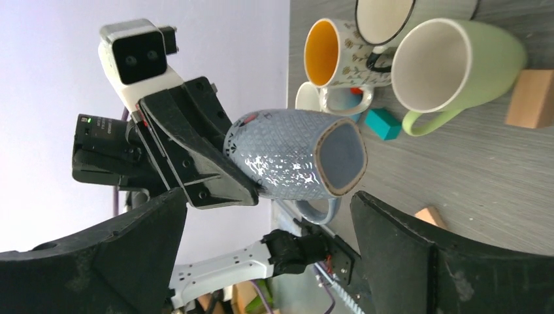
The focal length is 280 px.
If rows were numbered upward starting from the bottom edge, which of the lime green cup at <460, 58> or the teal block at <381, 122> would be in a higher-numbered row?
The lime green cup.
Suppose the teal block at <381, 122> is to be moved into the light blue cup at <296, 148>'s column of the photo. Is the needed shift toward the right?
No.
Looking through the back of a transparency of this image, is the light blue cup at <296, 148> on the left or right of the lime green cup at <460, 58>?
Right.
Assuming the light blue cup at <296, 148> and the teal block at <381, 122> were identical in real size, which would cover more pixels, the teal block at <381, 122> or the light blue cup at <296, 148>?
The light blue cup.
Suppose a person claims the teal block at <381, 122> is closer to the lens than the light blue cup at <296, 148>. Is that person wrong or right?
Wrong.
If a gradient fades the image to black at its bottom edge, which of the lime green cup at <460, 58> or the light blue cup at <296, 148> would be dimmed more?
The light blue cup.
